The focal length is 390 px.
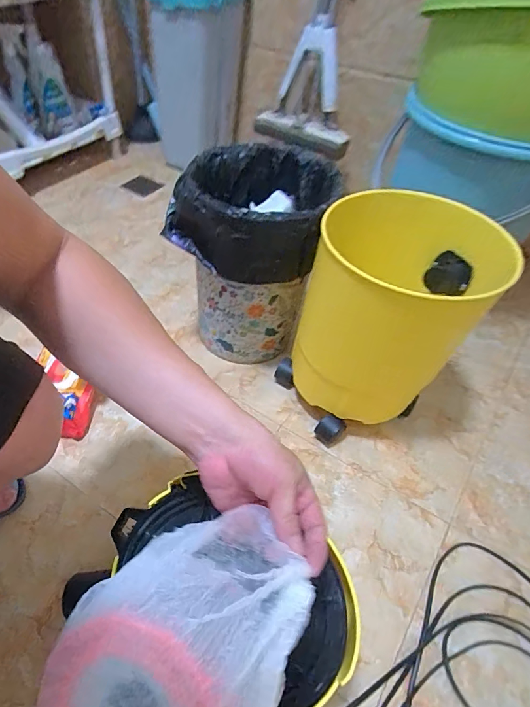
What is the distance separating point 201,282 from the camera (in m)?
0.684

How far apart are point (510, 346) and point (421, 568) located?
0.563m

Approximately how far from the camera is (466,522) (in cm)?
59.2

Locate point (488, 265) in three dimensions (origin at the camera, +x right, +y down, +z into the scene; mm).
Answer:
(296, -99, 624)

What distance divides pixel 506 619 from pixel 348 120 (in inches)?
46.59

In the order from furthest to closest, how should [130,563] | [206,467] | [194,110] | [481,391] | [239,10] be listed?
1. [194,110]
2. [239,10]
3. [481,391]
4. [206,467]
5. [130,563]

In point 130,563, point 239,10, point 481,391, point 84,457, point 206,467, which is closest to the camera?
point 130,563

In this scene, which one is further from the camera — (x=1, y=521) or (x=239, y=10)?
(x=239, y=10)

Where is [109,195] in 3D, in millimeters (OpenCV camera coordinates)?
(-461, -419, 1171)

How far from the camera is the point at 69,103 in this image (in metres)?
1.188

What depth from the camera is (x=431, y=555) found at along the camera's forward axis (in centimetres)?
54.6

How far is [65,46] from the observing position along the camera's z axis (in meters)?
1.178

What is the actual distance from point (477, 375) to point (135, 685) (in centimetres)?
81.7

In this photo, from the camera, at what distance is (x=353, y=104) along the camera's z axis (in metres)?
1.199

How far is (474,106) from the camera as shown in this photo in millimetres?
909

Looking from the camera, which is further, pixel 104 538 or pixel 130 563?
pixel 104 538

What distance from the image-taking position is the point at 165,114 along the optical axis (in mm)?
1343

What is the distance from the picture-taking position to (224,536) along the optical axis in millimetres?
266

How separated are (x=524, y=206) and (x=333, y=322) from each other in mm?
431

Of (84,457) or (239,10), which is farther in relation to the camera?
(239,10)

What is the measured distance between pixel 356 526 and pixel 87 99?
1334mm

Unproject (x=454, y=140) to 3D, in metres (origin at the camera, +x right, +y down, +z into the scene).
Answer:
(0.283, -0.309, 0.755)

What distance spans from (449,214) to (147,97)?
114.1cm
